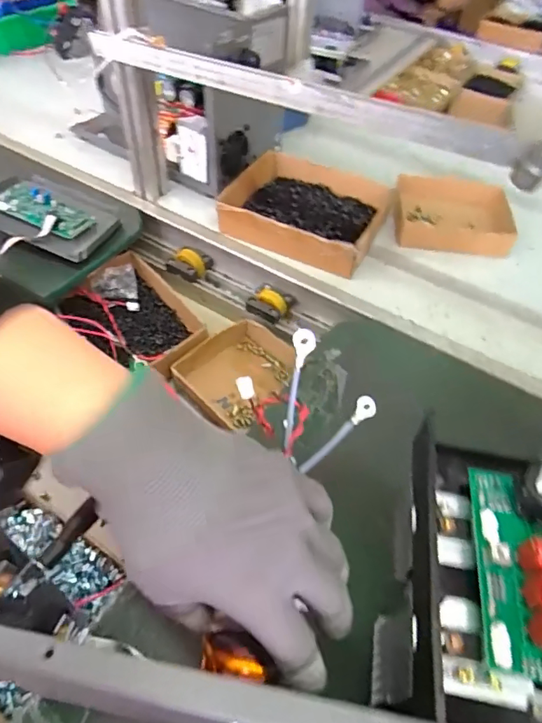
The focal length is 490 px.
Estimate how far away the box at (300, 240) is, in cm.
74.7
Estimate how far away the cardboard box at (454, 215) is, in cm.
77.5
